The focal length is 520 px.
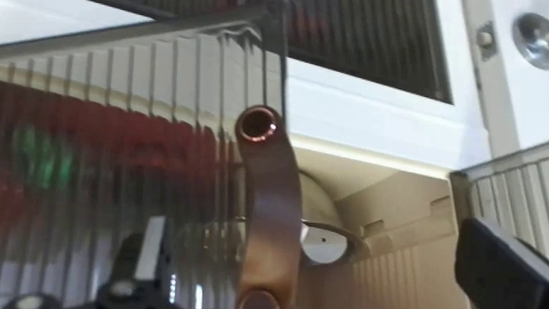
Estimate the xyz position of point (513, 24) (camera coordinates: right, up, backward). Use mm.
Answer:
(373, 203, -877)

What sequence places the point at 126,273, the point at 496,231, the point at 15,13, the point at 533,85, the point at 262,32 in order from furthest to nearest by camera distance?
the point at 533,85 > the point at 262,32 > the point at 15,13 > the point at 496,231 > the point at 126,273

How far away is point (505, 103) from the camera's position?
828mm

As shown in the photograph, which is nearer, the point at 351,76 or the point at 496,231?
the point at 496,231

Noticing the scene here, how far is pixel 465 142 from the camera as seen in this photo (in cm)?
46.6

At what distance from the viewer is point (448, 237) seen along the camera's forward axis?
488 millimetres

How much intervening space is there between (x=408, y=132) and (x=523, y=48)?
1.726 ft

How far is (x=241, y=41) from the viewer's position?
37.9 centimetres

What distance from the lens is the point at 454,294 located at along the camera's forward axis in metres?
0.48

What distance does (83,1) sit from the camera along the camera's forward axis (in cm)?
32.4

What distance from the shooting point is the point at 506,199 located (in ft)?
1.34

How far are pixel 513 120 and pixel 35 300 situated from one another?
0.82m

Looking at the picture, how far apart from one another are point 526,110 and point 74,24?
70.9 centimetres

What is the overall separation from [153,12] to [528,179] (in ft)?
0.96

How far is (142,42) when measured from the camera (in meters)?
0.34

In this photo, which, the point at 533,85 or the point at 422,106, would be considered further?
the point at 533,85

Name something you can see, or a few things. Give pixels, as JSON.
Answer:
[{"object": "upright strap", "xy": [272, 219]}]

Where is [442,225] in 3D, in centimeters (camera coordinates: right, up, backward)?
(15.2, -6.5, -49.5)
